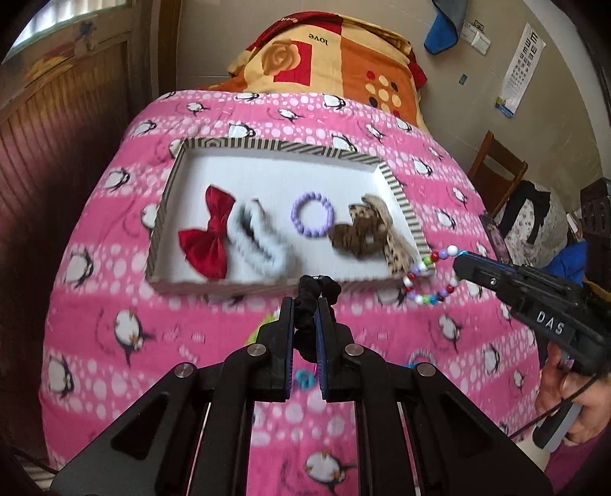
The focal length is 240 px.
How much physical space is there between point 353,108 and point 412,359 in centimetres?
50.0

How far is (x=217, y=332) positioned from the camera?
204mm

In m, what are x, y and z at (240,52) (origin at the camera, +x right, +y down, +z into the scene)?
(-0.195, -0.624, 0.528)

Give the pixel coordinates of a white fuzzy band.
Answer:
[259,240]

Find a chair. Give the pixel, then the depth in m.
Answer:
(496,172), 0.839 m

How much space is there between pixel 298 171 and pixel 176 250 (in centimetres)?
21.2

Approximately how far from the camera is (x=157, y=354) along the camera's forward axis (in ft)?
0.575

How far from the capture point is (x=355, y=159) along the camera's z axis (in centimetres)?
37.3

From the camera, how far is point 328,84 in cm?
46.1

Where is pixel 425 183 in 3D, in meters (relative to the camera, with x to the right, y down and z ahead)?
(0.260, -0.140, 0.434)

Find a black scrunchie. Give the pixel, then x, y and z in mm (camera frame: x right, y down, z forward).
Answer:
[317,290], at (9, 24, 141)

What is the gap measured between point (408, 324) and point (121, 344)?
1.046ft

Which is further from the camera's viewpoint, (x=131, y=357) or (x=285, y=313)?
(x=131, y=357)

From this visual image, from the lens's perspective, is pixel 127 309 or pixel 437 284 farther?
pixel 437 284

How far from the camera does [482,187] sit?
0.878m

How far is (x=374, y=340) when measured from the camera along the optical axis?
0.777 feet

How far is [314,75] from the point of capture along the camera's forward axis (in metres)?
0.452

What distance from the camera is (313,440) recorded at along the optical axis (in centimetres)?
16.7

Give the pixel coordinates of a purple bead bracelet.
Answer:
(312, 214)

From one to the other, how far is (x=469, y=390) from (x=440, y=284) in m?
0.168

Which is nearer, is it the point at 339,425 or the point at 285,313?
the point at 285,313

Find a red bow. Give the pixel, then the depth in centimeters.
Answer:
[208,233], 23.3 centimeters

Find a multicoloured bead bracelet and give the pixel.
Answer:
(427, 282)
